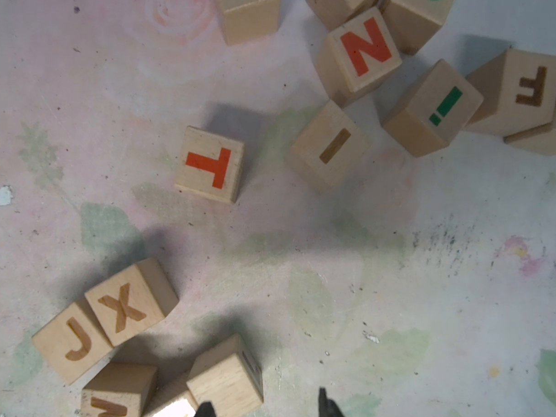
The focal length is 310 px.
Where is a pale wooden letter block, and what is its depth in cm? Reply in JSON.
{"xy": [115, 396], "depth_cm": 15.6}
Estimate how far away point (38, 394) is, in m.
0.184
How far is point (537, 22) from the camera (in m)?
0.181
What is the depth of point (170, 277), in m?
0.182
